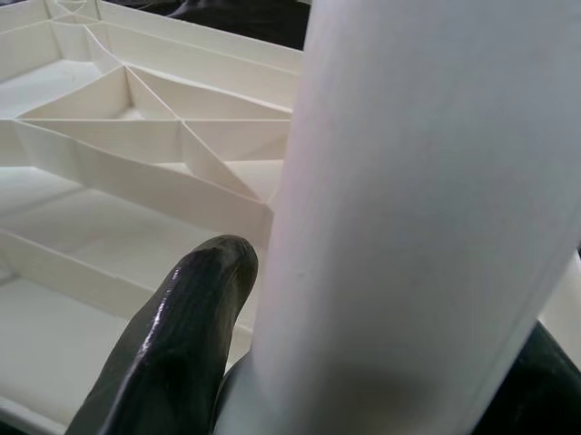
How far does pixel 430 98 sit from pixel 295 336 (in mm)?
40

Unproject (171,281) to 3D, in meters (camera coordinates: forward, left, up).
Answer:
(0.066, 0.021, -0.013)

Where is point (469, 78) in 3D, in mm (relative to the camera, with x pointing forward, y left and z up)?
(46, -23, 17)

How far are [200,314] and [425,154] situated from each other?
0.043 metres

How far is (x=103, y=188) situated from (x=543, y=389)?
0.228 metres

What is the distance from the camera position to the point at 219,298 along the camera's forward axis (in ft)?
0.216

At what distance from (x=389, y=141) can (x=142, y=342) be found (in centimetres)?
4.7

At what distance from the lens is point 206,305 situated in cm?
6.3

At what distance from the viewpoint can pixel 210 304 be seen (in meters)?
0.063

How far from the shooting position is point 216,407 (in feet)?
0.210

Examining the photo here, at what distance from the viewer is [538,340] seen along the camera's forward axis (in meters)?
0.061

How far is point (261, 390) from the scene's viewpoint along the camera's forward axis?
0.060 m

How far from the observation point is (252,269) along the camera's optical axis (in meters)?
0.092

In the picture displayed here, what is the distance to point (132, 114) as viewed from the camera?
295 millimetres

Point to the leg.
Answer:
[408,207]
